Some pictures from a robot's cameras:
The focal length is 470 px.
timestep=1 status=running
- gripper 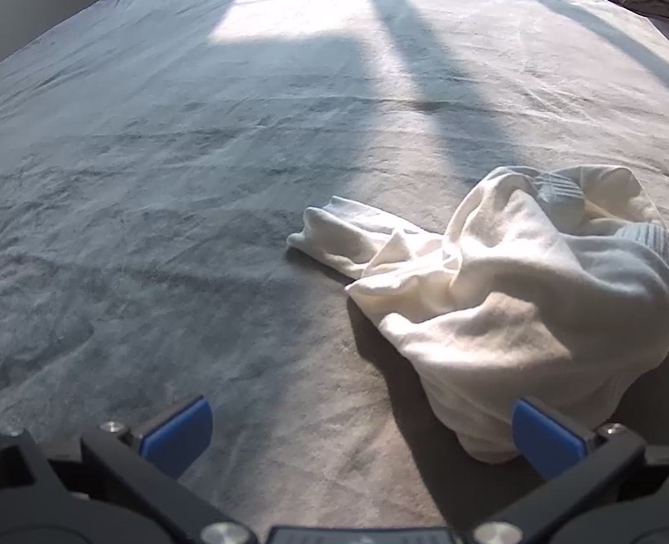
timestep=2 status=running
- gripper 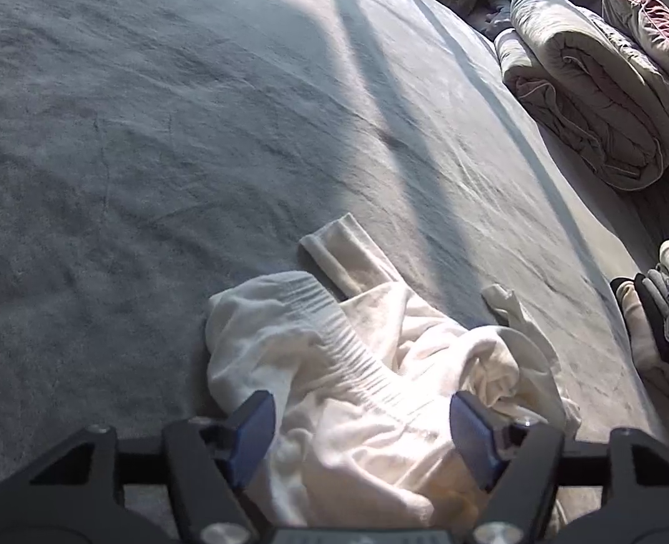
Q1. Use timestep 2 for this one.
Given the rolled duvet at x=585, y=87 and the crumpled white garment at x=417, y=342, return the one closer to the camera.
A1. Of the crumpled white garment at x=417, y=342 and the rolled duvet at x=585, y=87, the one nearer the lens is the crumpled white garment.

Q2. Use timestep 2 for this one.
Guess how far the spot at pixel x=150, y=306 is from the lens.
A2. The scene depth at the spot at pixel x=150, y=306 is 0.195 meters.

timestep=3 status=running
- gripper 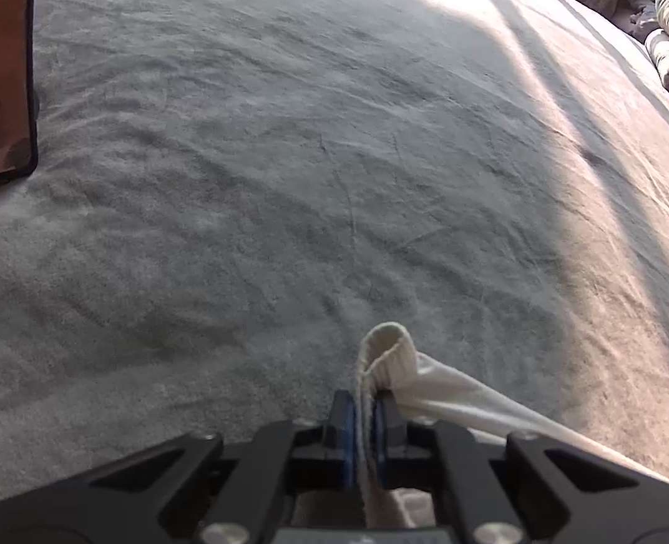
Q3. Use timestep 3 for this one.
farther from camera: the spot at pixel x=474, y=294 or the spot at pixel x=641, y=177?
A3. Given the spot at pixel x=474, y=294 and the spot at pixel x=641, y=177, the farther one from the lens is the spot at pixel x=641, y=177.

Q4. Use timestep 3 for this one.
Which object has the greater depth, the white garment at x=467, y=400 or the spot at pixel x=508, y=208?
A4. Measured from the camera, the farther of the white garment at x=467, y=400 and the spot at pixel x=508, y=208 is the spot at pixel x=508, y=208.

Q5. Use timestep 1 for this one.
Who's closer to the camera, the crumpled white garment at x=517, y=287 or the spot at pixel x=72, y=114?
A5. Depth-wise, of the crumpled white garment at x=517, y=287 and the spot at pixel x=72, y=114, the nearer is the crumpled white garment at x=517, y=287.

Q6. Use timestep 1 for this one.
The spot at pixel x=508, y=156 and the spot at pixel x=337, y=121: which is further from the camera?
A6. When the spot at pixel x=508, y=156 and the spot at pixel x=337, y=121 are compared by camera distance, the farther is the spot at pixel x=337, y=121.

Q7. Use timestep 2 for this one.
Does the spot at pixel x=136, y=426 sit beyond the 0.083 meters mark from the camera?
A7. yes

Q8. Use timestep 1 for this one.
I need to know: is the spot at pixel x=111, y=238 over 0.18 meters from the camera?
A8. yes

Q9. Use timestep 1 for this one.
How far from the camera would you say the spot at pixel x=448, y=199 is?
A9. The camera sees the spot at pixel x=448, y=199 at a depth of 0.310 meters.

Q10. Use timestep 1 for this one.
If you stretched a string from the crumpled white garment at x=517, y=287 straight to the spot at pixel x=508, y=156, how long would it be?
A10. Measured in 3D, the distance from the crumpled white garment at x=517, y=287 to the spot at pixel x=508, y=156 is 0.205 meters.

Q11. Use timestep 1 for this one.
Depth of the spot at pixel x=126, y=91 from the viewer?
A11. The camera is separated from the spot at pixel x=126, y=91 by 0.524 meters.

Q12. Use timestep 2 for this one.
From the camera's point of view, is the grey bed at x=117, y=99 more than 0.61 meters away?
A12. no

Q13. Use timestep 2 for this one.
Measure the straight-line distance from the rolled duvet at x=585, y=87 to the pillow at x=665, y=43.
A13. The estimated distance from the pillow at x=665, y=43 to the rolled duvet at x=585, y=87 is 0.267 meters.

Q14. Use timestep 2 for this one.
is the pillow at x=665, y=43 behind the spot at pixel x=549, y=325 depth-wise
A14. yes

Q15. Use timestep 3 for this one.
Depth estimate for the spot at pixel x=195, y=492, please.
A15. The estimated depth of the spot at pixel x=195, y=492 from the camera is 0.079 meters.

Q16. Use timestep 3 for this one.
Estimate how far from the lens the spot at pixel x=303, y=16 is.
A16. Looking through the camera, the spot at pixel x=303, y=16 is about 0.369 meters away.

